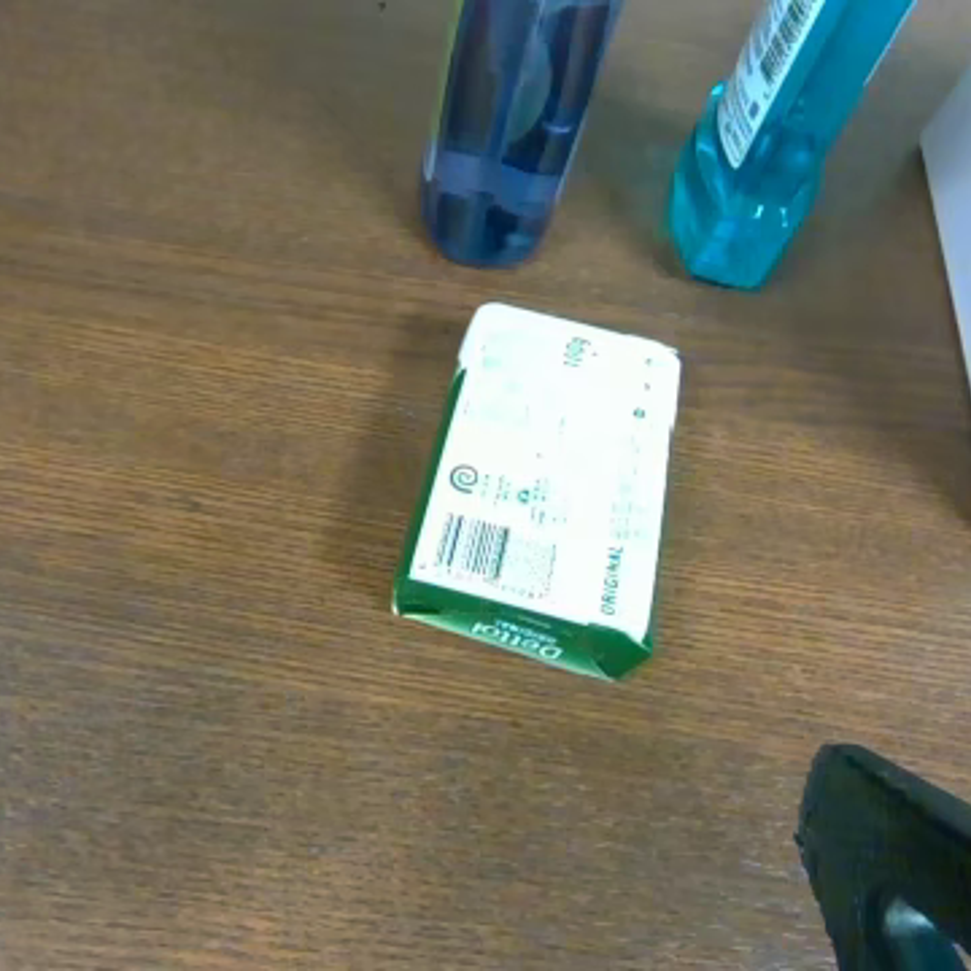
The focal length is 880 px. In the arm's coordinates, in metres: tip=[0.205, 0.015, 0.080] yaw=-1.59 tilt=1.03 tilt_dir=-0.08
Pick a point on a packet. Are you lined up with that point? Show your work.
Packet: pixel (543, 486)
Where the gripper would land if it went straight down: (341, 914)
Gap right in the picture ≈ 0.041 m
Gap up in the picture ≈ 0.087 m
Picture right, in the arm's axes = (cos(yaw), sin(yaw)) = (cos(-1.59), sin(-1.59)) = (-0.019, -1.000)
Picture up, in the arm's axes = (-sin(yaw), cos(yaw)) = (1.000, -0.019)
Move = gap right × picture right + gap up × picture up = 0.041 × (-0.019, -1.000) + 0.087 × (1.000, -0.019) = (0.086, -0.043) m
Goal = tip + move = (0.205, 0.015) + (0.086, -0.043) = (0.291, -0.028) m
Distance to move = √(0.086² + (-0.043)²) = 0.096 m
Lined up (within 0.02 m)? 0.096 ≥ 0.02, so no
